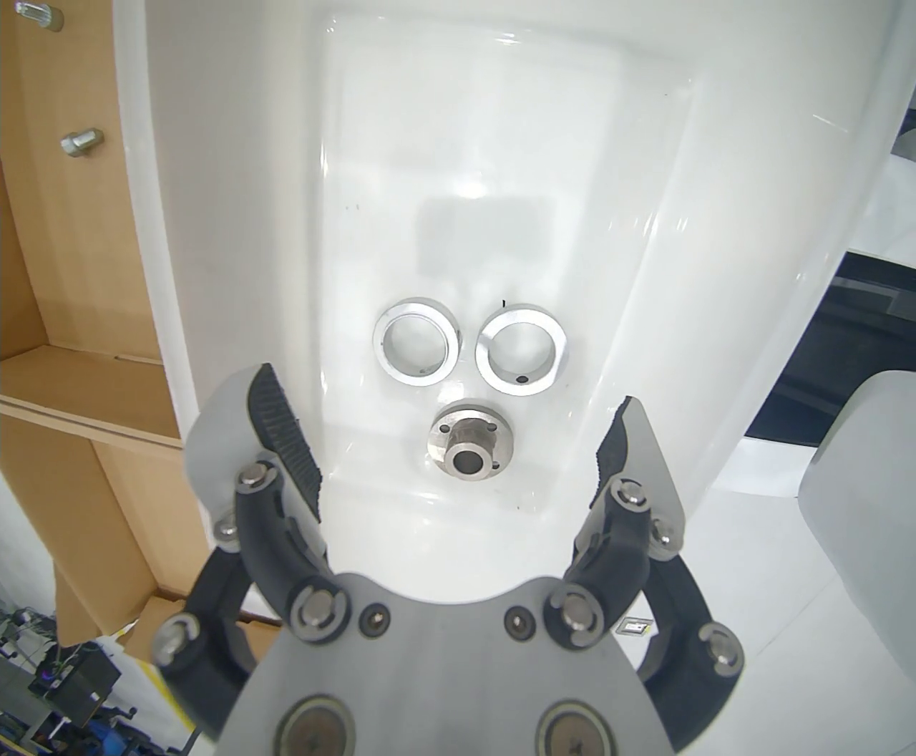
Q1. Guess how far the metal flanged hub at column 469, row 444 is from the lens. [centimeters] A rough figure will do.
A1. Approx. 20 centimeters.

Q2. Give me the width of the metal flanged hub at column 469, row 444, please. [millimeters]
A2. Approx. 54 millimeters.

